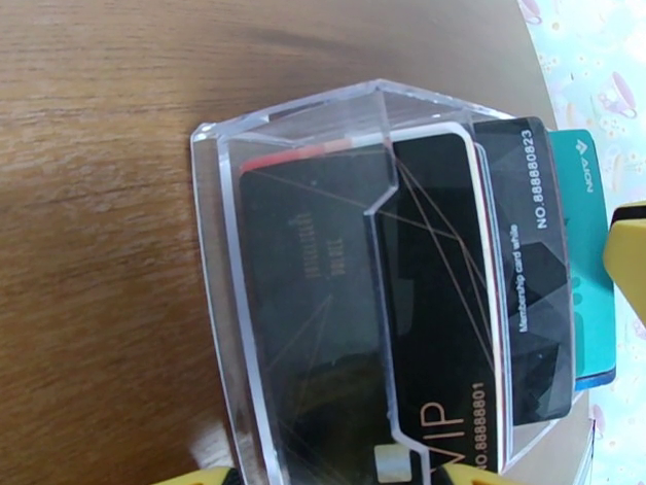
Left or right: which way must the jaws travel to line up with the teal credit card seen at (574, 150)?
Should be right.
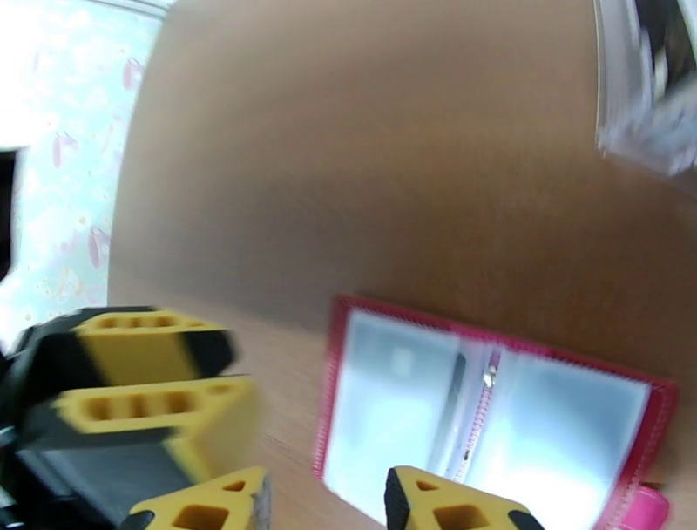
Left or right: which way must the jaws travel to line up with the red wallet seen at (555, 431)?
Should be right.
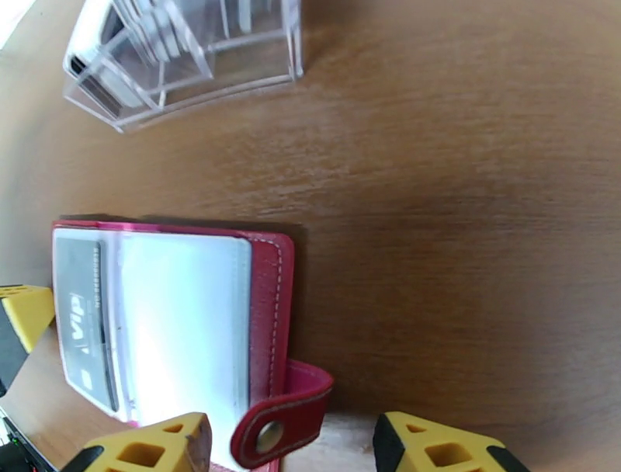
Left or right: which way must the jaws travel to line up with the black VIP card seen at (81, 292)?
Should be left.
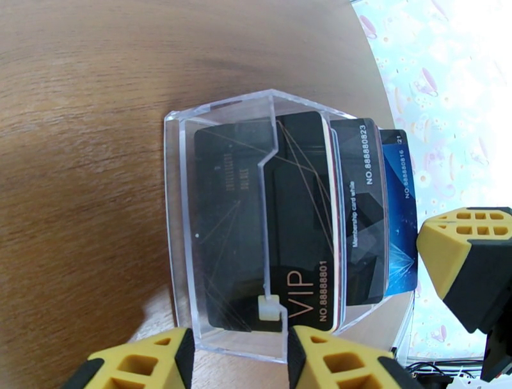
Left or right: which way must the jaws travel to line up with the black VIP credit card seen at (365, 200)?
Should be right.
